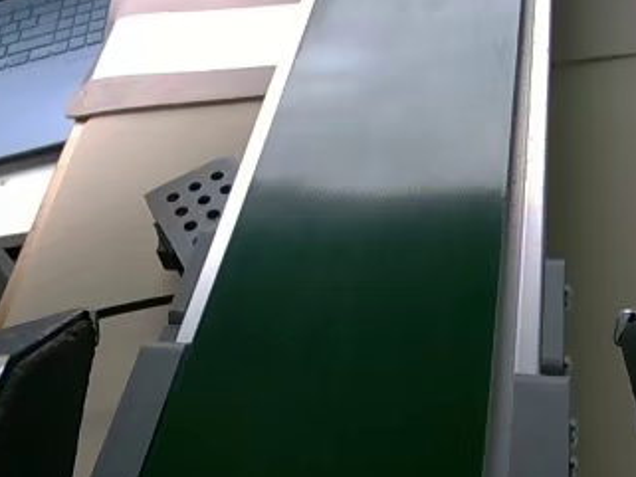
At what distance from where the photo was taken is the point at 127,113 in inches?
16.08

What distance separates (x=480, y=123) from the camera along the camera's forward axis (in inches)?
7.20

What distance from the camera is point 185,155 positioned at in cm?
37.6

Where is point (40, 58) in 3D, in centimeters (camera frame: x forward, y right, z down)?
(62.0, -21.9, -14.2)

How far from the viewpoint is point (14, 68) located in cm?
61.8

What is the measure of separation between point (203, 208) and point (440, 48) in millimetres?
126

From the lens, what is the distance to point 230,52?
421mm

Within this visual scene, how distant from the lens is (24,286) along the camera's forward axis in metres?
0.341

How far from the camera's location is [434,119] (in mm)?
189

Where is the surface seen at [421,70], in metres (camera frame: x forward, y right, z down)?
(0.204, 0.026, -0.043)

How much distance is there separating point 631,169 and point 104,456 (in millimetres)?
239

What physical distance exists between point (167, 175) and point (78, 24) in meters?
0.328

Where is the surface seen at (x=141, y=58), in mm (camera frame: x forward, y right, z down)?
(436, -97, -99)

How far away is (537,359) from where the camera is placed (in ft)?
0.509

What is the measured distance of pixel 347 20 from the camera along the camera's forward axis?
228 millimetres

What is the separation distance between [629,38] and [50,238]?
283mm

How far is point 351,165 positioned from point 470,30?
0.055 meters

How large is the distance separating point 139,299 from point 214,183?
0.190 ft
